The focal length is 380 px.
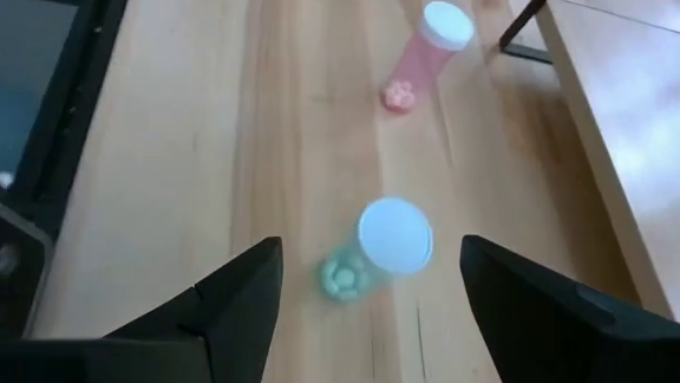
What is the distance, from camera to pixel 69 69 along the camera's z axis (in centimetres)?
18.1

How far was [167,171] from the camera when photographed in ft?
0.561

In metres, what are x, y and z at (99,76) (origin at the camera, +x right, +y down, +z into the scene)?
(-0.114, -0.055, 0.183)

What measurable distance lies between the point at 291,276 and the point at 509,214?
128 millimetres

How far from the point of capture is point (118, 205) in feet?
0.521

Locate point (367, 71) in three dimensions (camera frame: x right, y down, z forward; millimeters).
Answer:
(17, -73, 234)

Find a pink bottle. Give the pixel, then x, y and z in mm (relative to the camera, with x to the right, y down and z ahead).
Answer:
(427,50), at (42, -67, 182)

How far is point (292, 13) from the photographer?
23.8cm

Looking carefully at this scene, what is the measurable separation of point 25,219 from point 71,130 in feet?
0.147

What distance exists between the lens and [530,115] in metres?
0.259

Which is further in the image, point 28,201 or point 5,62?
point 5,62

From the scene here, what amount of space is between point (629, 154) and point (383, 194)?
133 millimetres

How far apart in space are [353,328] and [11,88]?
0.182m

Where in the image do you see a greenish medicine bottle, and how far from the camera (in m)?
(381, 247), 0.119 m

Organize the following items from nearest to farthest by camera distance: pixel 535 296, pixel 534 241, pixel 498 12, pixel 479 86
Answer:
pixel 535 296 → pixel 534 241 → pixel 479 86 → pixel 498 12

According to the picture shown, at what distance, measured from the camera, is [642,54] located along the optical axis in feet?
0.819

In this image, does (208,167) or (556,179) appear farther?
(556,179)

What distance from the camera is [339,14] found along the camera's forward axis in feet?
0.819

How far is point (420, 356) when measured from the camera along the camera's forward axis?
0.166 meters
